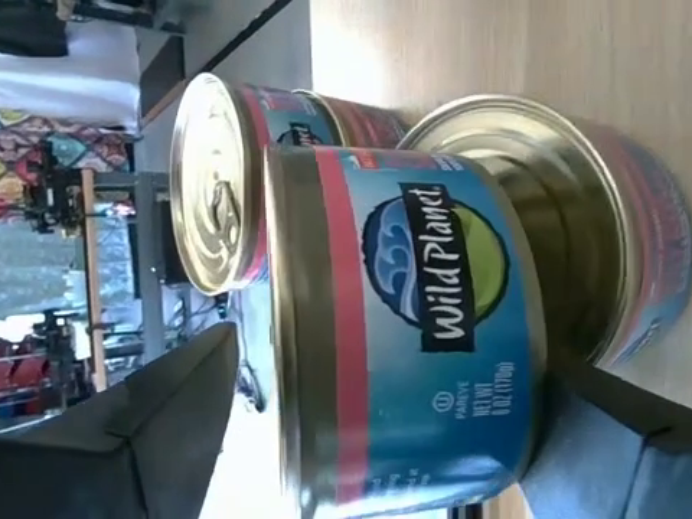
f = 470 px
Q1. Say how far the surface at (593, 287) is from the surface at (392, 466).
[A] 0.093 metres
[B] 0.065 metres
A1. B

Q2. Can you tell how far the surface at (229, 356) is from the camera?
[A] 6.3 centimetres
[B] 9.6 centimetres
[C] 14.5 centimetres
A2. B

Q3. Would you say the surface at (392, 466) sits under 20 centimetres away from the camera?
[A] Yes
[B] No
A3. A

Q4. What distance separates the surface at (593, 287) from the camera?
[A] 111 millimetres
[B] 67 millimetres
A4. A

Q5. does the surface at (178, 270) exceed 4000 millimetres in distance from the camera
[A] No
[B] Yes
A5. A

